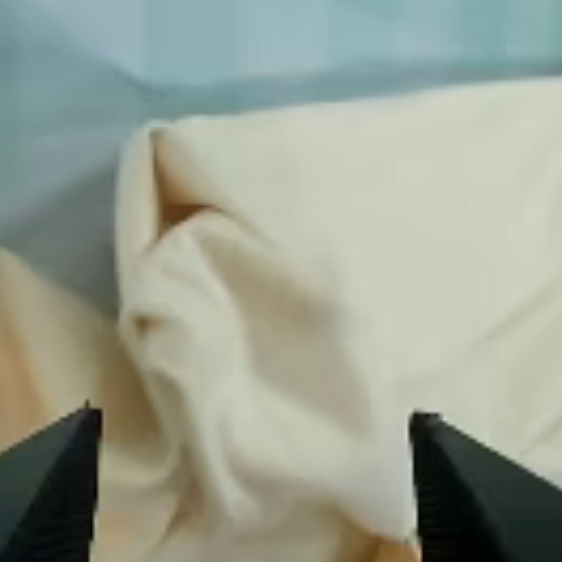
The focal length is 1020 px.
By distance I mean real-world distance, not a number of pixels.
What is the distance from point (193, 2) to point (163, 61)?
20mm

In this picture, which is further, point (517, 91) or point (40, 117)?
point (517, 91)

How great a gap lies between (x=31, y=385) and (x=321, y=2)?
15.3 cm

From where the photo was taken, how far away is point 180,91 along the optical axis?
28.2cm

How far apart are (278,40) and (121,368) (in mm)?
111

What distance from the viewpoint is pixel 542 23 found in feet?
1.393

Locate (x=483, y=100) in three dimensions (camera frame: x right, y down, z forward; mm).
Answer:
(77, -69, 390)

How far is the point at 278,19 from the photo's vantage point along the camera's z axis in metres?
0.309

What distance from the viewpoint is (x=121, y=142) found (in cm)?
27.0

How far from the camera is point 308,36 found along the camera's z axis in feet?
1.048

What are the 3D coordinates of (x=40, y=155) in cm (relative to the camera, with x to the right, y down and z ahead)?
(-5.9, -3.1, 25.1)

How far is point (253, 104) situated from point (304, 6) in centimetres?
3.8

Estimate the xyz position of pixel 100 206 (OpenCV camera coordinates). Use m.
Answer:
(-0.047, -0.019, 0.266)

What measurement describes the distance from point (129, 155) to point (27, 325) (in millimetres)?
54

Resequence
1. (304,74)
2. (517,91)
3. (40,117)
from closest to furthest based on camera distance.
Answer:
1. (40,117)
2. (304,74)
3. (517,91)

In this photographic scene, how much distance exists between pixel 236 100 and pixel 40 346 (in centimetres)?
9.5

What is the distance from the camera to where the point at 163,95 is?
0.278 metres

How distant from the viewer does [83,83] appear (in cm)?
25.8

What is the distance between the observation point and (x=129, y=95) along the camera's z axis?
0.270 meters

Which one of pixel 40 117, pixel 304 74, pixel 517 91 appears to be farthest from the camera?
pixel 517 91

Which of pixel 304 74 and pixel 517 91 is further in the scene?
pixel 517 91

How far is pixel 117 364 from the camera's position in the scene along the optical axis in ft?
0.893

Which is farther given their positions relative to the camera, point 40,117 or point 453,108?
point 453,108
